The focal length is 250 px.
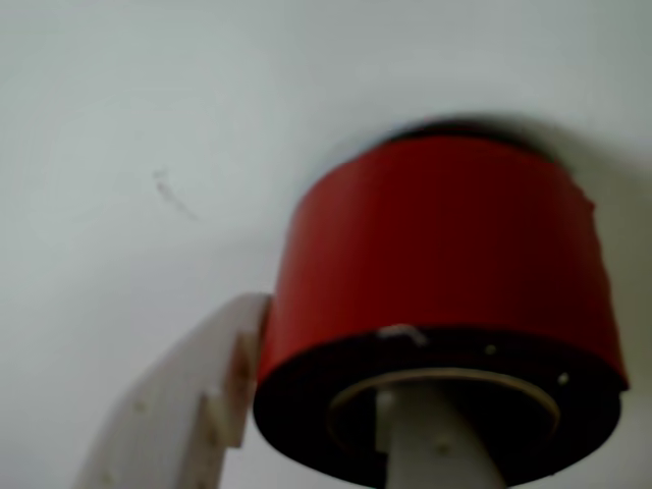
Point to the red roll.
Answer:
(443,245)

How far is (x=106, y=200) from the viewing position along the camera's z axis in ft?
0.434
